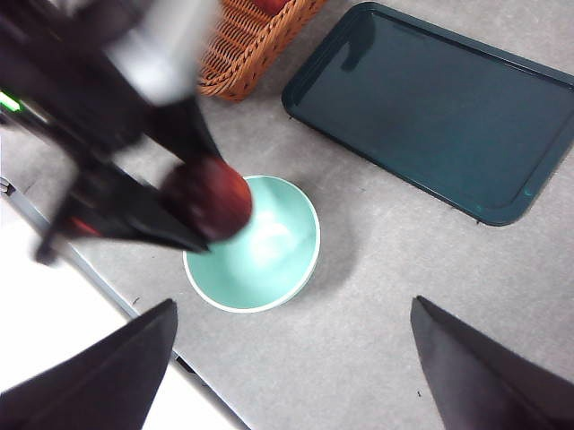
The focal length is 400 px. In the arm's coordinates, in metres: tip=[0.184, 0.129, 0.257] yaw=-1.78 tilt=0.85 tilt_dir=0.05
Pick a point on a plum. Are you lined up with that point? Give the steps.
Plum: pixel (207, 196)
Spot straight below the gripper: (373, 371)
Offset right in the image ≈ -0.068 m
Offset up in the image ≈ 0.079 m
Image right, in the arm's axes = (cos(yaw), sin(yaw)) = (cos(-1.78), sin(-1.78)) = (-0.208, -0.978)
Image up, in the arm's axes = (-sin(yaw), cos(yaw)) = (0.978, -0.208)
Move = offset right * image right + offset up * image up = -0.068 * (-0.208, -0.978) + 0.079 * (0.978, -0.208) = (0.091, 0.050) m
Target = tip + move = (0.184, 0.129) + (0.091, 0.050) = (0.275, 0.179) m
Length of the move = sqrt(0.091^2 + 0.050^2) = 0.104 m
Lined up (within 0.02 m)? 0.104 >= 0.02, so no
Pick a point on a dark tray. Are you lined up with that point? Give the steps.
Dark tray: pixel (439, 116)
Spot straight below the gripper: (373, 371)
Offset right in the image ≈ 0.082 m
Offset up in the image ≈ 0.228 m
Image right, in the arm's axes = (cos(yaw), sin(yaw)) = (cos(-1.78), sin(-1.78)) = (-0.208, -0.978)
Image up, in the arm's axes = (-sin(yaw), cos(yaw)) = (0.978, -0.208)
Move = offset right * image right + offset up * image up = 0.082 * (-0.208, -0.978) + 0.228 * (0.978, -0.208) = (0.206, -0.128) m
Target = tip + move = (0.184, 0.129) + (0.206, -0.128) = (0.390, 0.001) m
Length of the move = sqrt(0.206^2 + (-0.128)^2) = 0.243 m
Lined up (within 0.02 m)? 0.243 >= 0.02, so no
